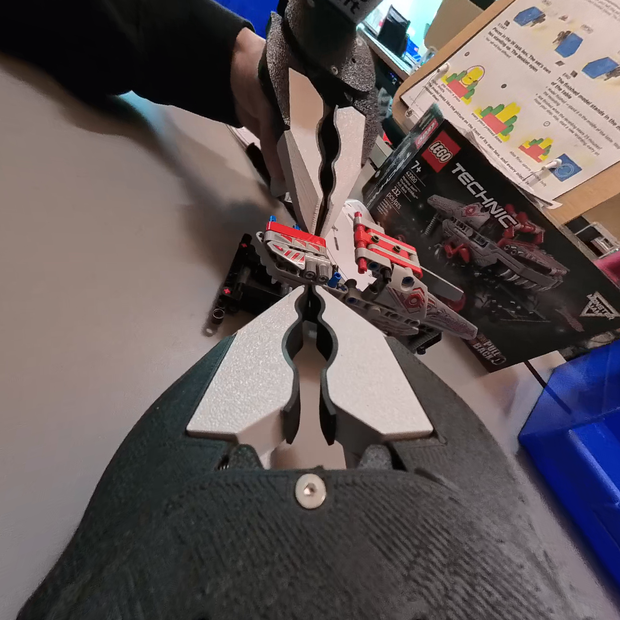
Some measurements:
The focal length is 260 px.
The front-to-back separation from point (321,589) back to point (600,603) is eighteen centimetres.
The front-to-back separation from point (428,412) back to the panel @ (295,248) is eight centimetres.
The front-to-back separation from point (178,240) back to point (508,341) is ten centimetres.
